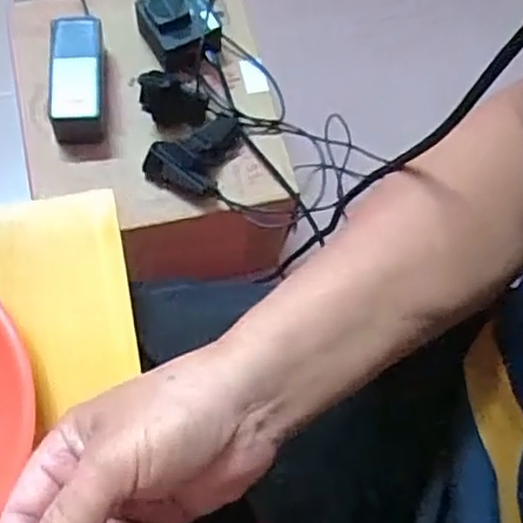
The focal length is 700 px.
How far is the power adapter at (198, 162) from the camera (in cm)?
71.3
